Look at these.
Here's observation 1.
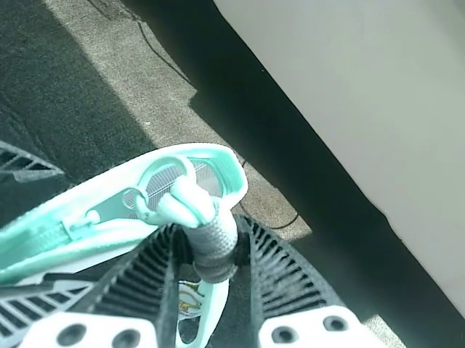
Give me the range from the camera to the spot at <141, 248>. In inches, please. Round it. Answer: 4 in
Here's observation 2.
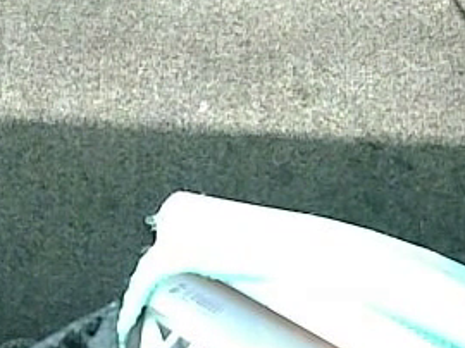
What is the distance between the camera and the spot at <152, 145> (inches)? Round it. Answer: 11 in
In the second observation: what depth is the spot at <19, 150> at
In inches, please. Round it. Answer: 11 in
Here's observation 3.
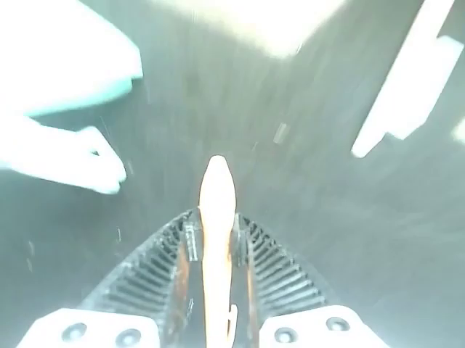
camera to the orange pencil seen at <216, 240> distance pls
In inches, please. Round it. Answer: 5 in
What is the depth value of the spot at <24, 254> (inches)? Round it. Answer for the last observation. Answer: 9 in
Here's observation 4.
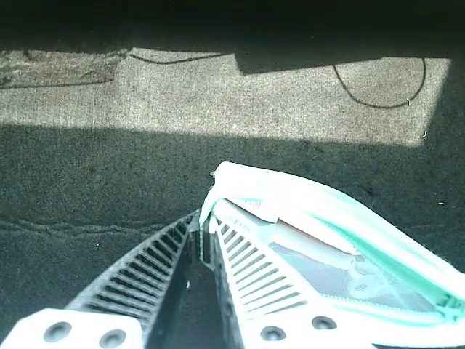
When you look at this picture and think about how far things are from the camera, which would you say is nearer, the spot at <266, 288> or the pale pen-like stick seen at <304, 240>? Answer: the spot at <266, 288>
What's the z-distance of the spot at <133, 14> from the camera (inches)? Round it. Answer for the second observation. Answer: 11 in
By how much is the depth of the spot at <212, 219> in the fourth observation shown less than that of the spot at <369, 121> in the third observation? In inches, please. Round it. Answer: 3 in
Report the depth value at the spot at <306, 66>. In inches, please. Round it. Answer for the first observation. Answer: 16 in
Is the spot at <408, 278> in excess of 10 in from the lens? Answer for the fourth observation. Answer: no
